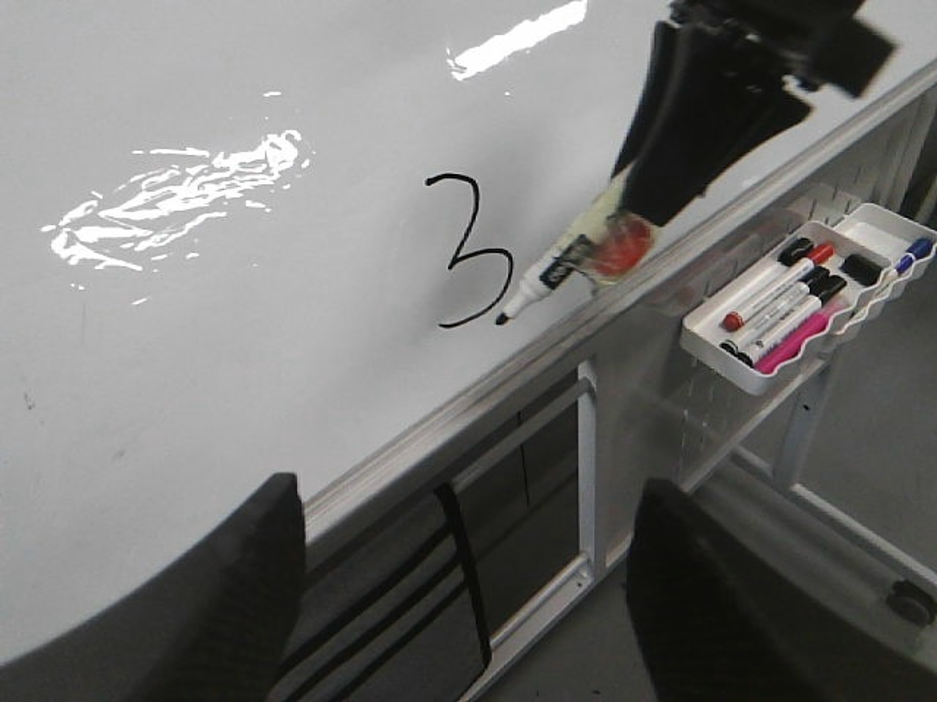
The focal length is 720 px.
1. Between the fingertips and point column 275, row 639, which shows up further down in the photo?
Point column 275, row 639.
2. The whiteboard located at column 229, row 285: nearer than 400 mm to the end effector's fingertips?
Yes.
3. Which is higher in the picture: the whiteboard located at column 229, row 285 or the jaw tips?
The whiteboard located at column 229, row 285.
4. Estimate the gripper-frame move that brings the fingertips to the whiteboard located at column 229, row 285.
Left by 104 mm, down by 27 mm and forward by 214 mm.
